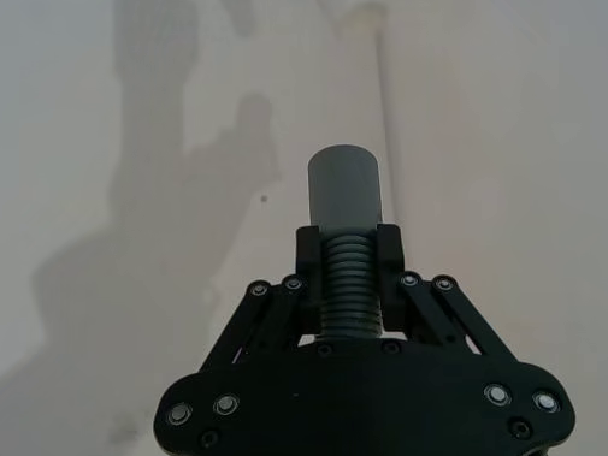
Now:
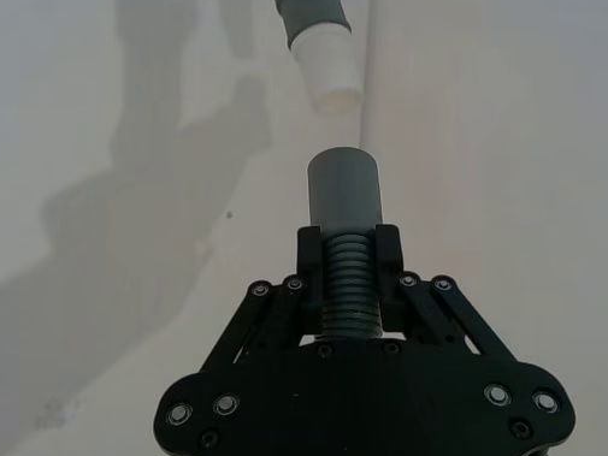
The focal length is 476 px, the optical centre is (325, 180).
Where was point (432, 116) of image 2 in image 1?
[447, 63]
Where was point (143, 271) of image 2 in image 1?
[182, 269]
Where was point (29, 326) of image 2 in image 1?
[77, 343]
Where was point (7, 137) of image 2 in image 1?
[17, 155]
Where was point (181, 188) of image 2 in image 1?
[203, 179]
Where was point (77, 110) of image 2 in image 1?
[83, 116]
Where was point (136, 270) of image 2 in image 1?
[174, 269]
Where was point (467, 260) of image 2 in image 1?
[513, 203]
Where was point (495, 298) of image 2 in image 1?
[550, 236]
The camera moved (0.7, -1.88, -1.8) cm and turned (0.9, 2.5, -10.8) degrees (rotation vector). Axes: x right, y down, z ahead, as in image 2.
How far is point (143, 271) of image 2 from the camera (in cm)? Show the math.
In image 1: (182, 269)
Lens distortion: small
With the camera's turn undone = (182, 269) rotated by (-0.9, -2.5, 10.8) degrees = (144, 247)
Disparity in y = 247 - 271 = -24 px
Pixels from centre = 247 - 180 = 67 px
Depth = (focal length · move down - pixels from centre · move ahead) / disparity = (476 · (-1.88) - 67 · (-1.8)) / (-24) = (-894.88 - (-120.6)) / (-24) = -774.28 / (-24) = 32.3 cm
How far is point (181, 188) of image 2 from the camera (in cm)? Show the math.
In image 1: (203, 179)
Lens distortion: small
With the camera's turn undone = (203, 179) rotated by (-0.9, -2.5, 10.8) degrees = (182, 161)
Disparity in y = 161 - 188 = -27 px
Pixels from centre = 161 - 180 = -19 px
Depth = (focal length · move down - pixels from centre · move ahead) / disparity = (476 · (-1.88) - (-19) · (-1.8)) / (-27) = (-894.88 - 34.2) / (-27) = -929.08 / (-27) = 34.4 cm
